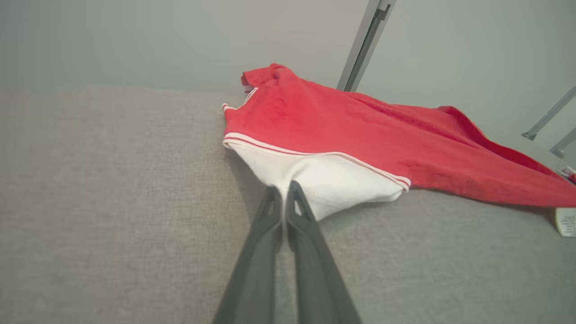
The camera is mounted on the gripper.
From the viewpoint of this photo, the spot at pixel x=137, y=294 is 10.7 cm away.
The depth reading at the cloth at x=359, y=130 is 25.5 cm.
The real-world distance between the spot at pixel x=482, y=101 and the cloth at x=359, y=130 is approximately 84.4 cm.
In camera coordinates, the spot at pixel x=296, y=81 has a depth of 27.0 cm.
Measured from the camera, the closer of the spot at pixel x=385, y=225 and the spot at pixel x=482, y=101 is the spot at pixel x=385, y=225.
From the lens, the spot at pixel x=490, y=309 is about 13.9 cm away.
